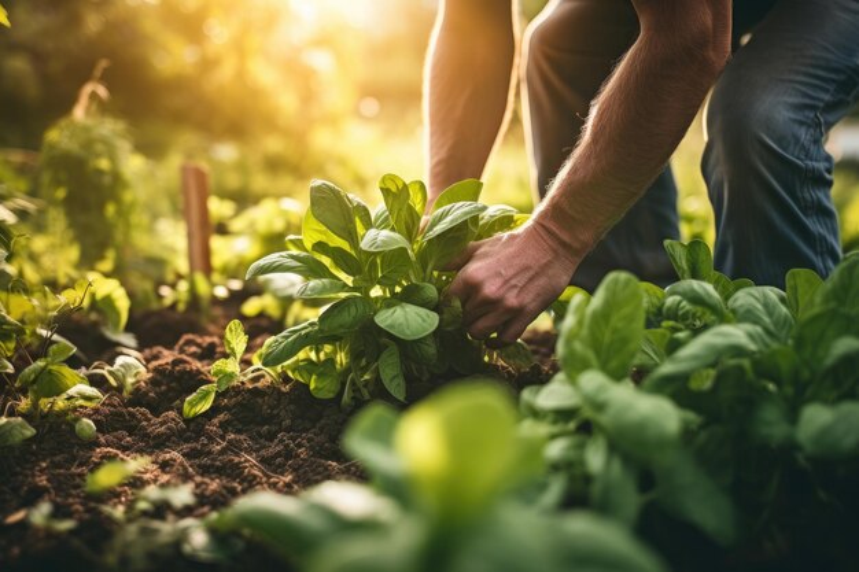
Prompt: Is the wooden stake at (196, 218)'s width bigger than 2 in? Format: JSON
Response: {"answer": false}

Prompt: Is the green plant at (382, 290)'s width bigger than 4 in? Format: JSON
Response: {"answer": true}

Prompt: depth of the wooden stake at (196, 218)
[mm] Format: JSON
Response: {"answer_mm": 1661}

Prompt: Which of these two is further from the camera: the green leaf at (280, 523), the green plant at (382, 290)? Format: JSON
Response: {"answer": "green plant"}

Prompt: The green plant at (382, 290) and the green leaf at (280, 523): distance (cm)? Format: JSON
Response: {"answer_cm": 41.6}

